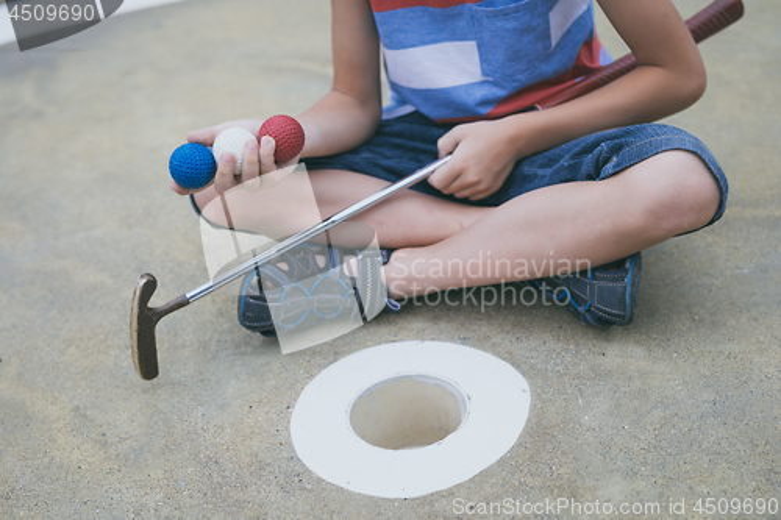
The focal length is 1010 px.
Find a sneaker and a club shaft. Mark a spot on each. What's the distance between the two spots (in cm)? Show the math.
Sneaker: at (313, 289), depth: about 101.1 cm
Club shaft: at (313, 231), depth: about 98.9 cm
Offset across the image: about 5.7 cm
Depth offset = 101.1 - 98.9 = 2.2 cm
Straight-line distance = sqrt(offset across the image^2 + depth offset^2) = sqrt(5.7^2 + 2.2^2) = 6.1 cm
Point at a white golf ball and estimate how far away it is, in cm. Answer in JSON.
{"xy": [231, 146], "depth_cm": 92.6}
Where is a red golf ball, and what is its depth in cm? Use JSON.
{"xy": [283, 136], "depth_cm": 93.2}
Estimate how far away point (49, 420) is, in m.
0.945
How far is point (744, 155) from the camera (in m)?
1.283
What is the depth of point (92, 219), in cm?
127.6
